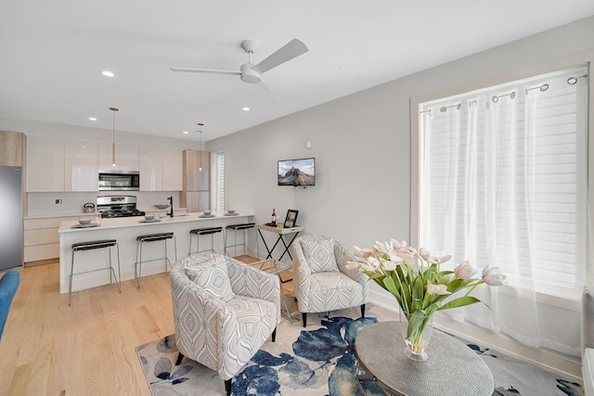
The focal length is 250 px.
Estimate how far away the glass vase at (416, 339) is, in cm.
147.9
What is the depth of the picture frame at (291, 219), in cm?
421.5
